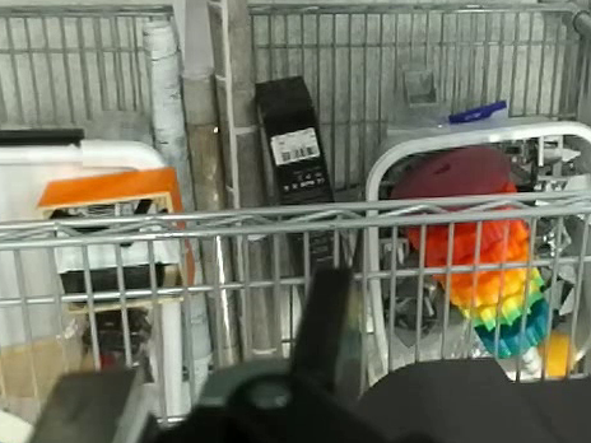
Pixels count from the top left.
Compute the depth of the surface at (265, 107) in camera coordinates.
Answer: 109.8 centimeters
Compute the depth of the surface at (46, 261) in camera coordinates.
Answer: 103.3 centimeters
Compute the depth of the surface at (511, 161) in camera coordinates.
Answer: 108.2 centimeters
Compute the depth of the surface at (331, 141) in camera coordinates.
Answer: 122.9 centimeters
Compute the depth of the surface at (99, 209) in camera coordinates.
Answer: 99.6 centimeters
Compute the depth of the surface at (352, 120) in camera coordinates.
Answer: 123.1 centimeters
